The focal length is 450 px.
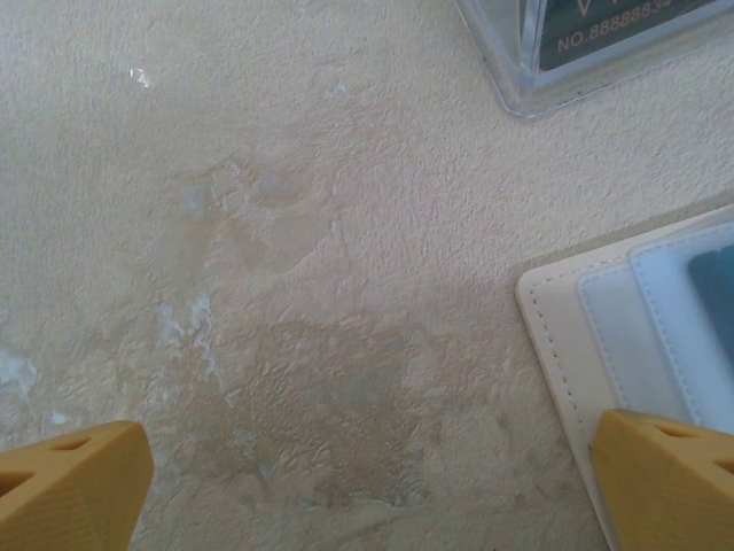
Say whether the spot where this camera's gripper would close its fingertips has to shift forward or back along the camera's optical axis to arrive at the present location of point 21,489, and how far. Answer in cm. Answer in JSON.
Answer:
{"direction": "back", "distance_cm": 2.8}

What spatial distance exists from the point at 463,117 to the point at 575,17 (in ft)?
0.10

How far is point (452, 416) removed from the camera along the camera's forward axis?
0.329 ft

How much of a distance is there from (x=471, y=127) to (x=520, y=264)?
0.04 m

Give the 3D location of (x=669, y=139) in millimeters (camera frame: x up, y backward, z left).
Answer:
(31, -102, -71)

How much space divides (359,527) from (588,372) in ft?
0.20

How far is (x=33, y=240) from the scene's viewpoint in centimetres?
11.6

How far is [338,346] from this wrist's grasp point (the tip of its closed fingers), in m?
0.02

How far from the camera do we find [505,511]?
0.10m

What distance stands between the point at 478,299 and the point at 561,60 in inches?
2.16

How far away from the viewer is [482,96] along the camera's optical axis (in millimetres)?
107

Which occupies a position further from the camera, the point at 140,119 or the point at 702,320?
the point at 140,119

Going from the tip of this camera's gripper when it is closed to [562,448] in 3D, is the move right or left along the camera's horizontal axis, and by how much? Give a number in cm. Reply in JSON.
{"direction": "right", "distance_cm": 4.3}

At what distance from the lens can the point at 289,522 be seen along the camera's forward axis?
101 mm

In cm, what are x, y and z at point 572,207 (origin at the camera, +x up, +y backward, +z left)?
(1.5, -10.2, -4.8)

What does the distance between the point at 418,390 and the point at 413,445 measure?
0.040 feet

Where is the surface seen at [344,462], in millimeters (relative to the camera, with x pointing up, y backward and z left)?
(-43, -102, 4)

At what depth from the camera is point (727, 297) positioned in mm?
95

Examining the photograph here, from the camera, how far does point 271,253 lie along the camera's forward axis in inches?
4.27

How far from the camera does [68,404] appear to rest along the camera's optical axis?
110mm

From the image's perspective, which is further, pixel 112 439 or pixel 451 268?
pixel 451 268

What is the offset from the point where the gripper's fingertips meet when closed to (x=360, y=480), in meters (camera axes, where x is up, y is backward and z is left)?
(-0.013, -0.007, 0.001)

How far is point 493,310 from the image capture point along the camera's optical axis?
102mm

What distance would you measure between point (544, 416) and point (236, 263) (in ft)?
0.26
